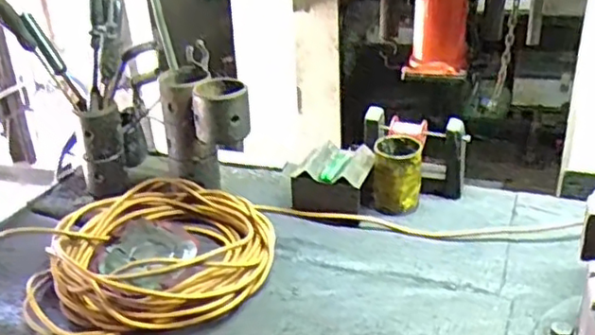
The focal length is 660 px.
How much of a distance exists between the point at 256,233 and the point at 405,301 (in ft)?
0.81

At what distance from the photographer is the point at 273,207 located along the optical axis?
1.14 m

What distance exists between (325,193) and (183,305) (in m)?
0.31

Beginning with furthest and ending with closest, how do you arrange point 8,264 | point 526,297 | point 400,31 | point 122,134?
point 400,31
point 122,134
point 8,264
point 526,297

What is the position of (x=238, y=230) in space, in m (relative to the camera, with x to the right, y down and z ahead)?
(-0.092, 0.098, 1.026)

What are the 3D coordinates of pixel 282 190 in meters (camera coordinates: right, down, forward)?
(-0.028, 0.042, 1.197)

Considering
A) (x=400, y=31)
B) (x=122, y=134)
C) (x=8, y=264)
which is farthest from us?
(x=400, y=31)

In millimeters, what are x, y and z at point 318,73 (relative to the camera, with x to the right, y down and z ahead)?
(51, -232, 1647)

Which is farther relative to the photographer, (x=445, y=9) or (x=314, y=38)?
(x=314, y=38)

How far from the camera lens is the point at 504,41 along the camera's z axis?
1.50 metres

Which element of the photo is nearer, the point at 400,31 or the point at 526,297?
the point at 526,297

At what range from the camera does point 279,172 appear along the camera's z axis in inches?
49.32

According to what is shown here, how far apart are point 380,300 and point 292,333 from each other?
13.7cm

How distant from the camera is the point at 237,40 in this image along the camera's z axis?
4.617 ft

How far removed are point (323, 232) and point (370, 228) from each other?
75 mm

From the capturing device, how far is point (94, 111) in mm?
1125

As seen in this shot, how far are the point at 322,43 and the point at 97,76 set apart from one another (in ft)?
2.11

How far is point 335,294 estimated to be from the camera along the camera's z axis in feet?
3.11

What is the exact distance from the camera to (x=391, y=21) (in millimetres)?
1397

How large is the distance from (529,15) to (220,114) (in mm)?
820

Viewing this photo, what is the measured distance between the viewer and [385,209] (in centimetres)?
114.0

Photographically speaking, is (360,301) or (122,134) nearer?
(360,301)

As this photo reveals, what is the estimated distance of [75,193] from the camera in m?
1.26
